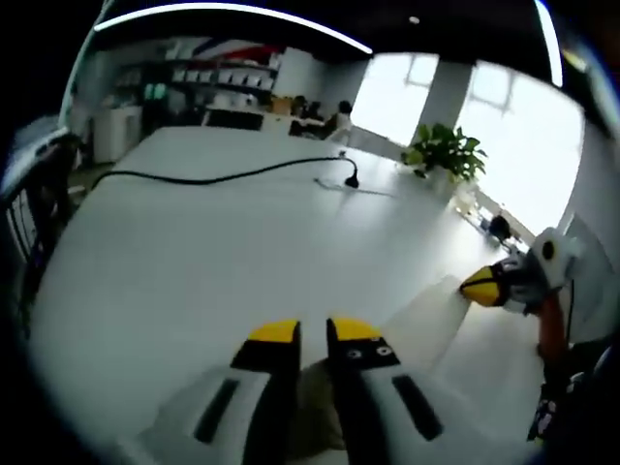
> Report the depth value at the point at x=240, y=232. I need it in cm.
~21.7cm
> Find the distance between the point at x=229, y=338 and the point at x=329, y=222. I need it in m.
~0.216m
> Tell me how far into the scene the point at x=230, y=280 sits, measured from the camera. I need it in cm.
~16.1cm
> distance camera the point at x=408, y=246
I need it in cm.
~30.7cm
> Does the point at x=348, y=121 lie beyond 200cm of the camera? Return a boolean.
true
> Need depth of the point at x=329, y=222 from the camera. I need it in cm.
~29.8cm
